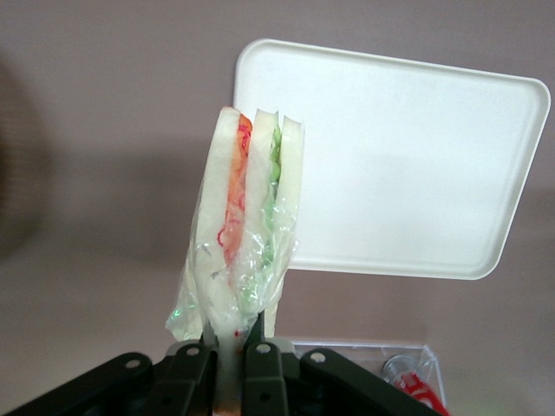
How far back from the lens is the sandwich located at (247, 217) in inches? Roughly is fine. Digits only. 6
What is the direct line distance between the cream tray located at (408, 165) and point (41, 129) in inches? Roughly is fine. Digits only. 17
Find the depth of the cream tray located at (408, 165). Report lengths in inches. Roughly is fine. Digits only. 17
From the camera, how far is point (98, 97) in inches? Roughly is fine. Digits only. 15
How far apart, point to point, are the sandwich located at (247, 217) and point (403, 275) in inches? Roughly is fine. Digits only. 15
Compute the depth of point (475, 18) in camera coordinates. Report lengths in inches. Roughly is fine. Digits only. 15
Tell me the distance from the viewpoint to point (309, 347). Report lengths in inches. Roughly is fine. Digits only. 19
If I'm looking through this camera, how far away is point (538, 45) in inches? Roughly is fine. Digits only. 16
